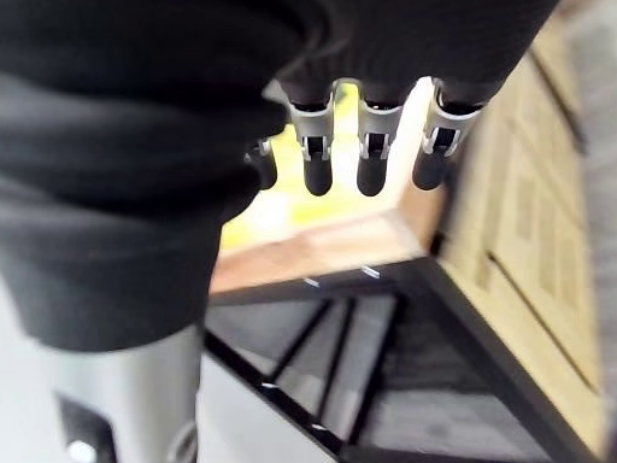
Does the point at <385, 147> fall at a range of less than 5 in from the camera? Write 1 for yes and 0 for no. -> 0
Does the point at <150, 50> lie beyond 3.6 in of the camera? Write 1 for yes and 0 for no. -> 0
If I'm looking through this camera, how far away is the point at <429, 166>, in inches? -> approx. 6.6 in
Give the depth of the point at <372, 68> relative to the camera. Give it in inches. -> approx. 3.4 in
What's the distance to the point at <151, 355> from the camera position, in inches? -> approx. 2.6 in
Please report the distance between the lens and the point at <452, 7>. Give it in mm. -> approx. 70 mm
